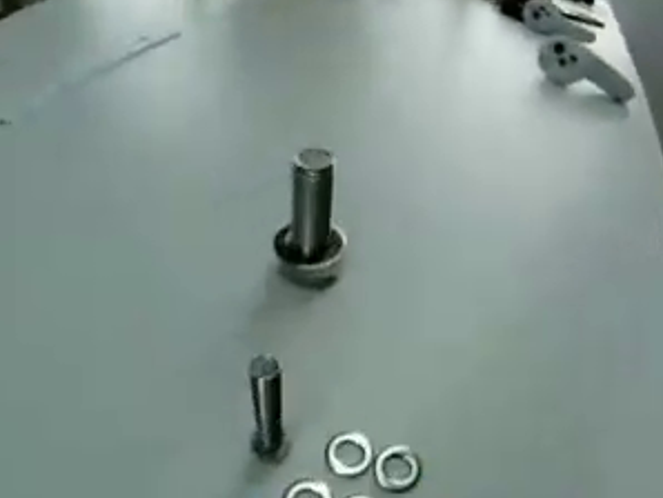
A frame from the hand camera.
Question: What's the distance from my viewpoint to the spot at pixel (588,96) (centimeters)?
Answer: 49.7 centimeters

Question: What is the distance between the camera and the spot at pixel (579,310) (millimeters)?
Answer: 241 millimeters

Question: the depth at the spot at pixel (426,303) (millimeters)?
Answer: 235 millimeters

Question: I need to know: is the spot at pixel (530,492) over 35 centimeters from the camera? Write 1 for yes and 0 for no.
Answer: 0

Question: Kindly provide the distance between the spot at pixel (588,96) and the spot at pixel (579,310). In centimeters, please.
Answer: 38.3 centimeters

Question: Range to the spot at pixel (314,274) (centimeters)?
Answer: 22.9 centimeters

